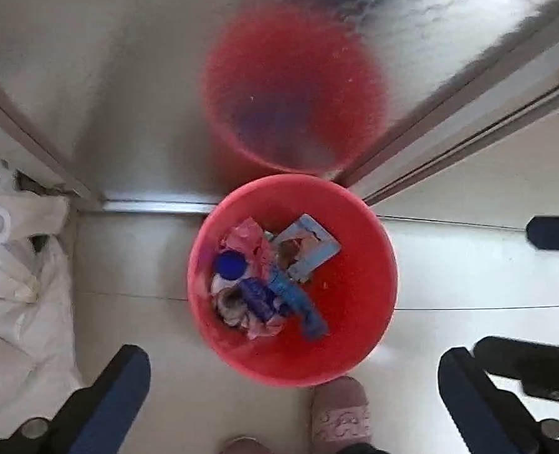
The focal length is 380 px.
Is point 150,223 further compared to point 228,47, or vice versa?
point 150,223

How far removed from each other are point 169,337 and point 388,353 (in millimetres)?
335

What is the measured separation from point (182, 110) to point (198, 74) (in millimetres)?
49

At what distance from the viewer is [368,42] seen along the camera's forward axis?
161mm

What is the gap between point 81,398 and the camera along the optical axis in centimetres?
7.5

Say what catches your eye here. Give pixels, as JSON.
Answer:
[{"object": "red bucket", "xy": [351, 341]}]

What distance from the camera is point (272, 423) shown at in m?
0.52

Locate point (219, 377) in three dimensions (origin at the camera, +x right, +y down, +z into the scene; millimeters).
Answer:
(-89, 218, 517)

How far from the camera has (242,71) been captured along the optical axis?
190 mm

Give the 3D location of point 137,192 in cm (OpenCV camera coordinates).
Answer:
(-17.5, -4.4, 44.6)

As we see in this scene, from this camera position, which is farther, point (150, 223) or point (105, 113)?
point (150, 223)

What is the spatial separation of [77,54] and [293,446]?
1.851 feet

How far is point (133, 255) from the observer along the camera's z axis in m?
0.52

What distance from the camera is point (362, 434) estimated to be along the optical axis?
482 millimetres

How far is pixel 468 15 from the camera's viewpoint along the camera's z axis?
0.426ft

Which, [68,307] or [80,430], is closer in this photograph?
[80,430]

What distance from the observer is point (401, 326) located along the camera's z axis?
0.57 m

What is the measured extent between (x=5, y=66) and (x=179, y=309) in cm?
42.3
